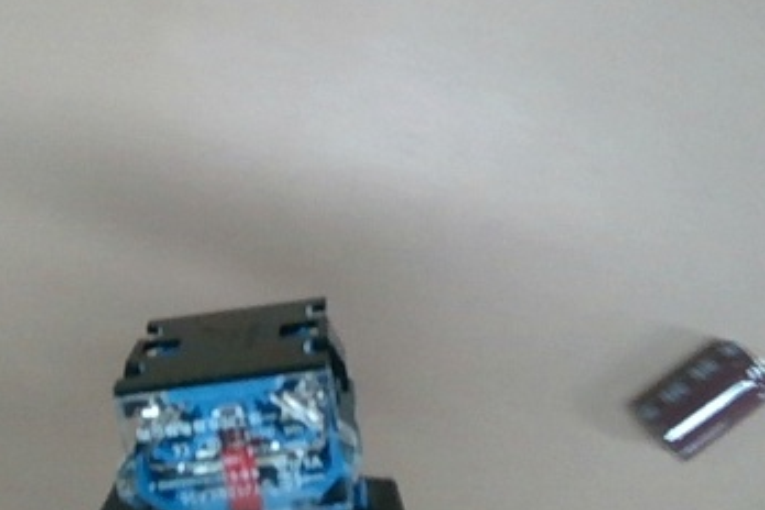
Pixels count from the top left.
Going to the blue relay after the small dark cylinder at (702, 398), would the gripper head left or right?
Answer:
left
Is it accurate to tell a viewer of this photo that the blue relay sits on the right side of the small dark cylinder at (702, 398)?
Answer:
no
A robot ignoring depth compares the image sizes of the blue relay and the small dark cylinder at (702, 398). Would it underestimate or overestimate the true size of the small dark cylinder at (702, 398) relative to the blue relay?
Answer:
underestimate
Would the small dark cylinder at (702, 398) need a longer hook than the blue relay to pull it in to the camera?
Answer:
yes
